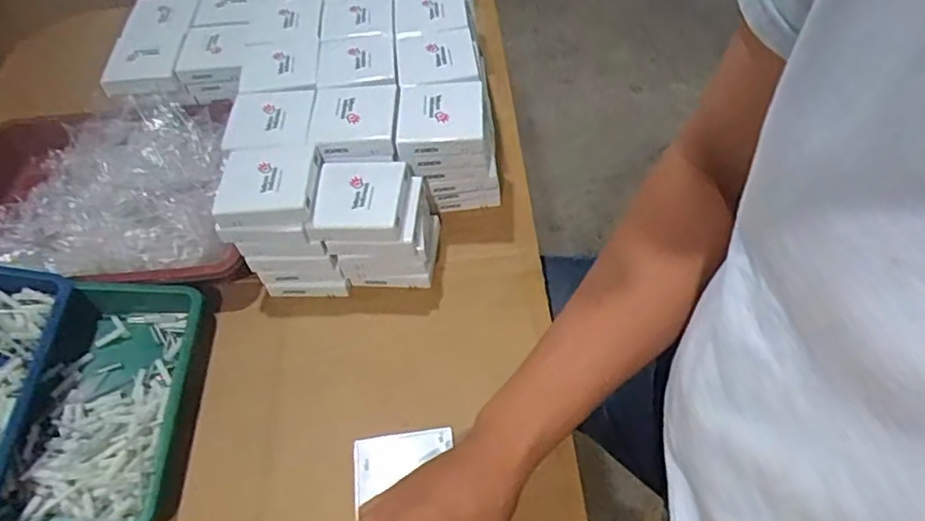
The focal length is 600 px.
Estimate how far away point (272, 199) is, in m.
0.558
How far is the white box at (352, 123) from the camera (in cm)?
61.6
